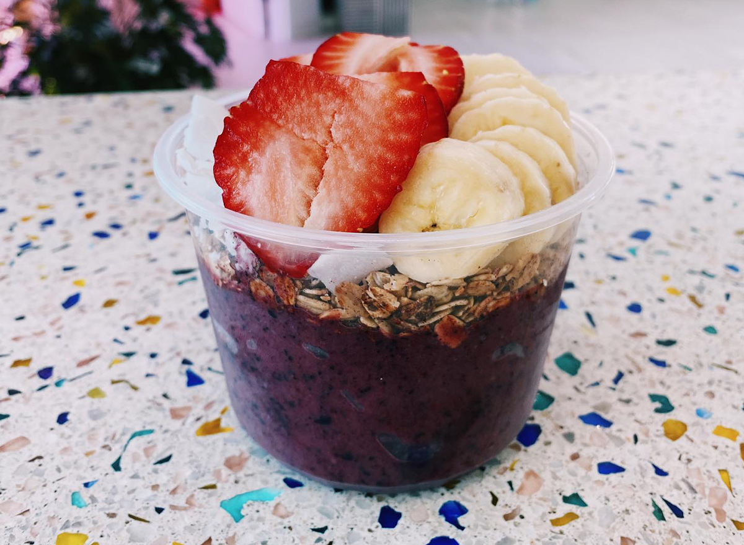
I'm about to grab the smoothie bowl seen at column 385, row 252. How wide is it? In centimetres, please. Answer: ~11.7 centimetres
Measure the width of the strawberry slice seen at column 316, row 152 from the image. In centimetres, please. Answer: ~4.6 centimetres
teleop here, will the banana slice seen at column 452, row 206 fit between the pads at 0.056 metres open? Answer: yes
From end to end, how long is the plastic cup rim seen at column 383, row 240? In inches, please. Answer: ~4.2 inches
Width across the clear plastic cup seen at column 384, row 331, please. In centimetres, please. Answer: ~11.3 centimetres
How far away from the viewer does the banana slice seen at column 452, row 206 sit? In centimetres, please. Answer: ~25.9 centimetres
